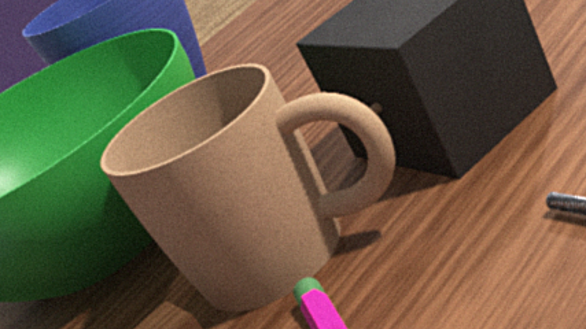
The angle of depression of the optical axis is 24°.
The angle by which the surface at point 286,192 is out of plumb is 4°.
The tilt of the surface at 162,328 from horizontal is 0°.
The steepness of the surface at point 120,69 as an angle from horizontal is 79°.
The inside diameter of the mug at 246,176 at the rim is 69 millimetres.
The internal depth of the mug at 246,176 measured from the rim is 68 millimetres.
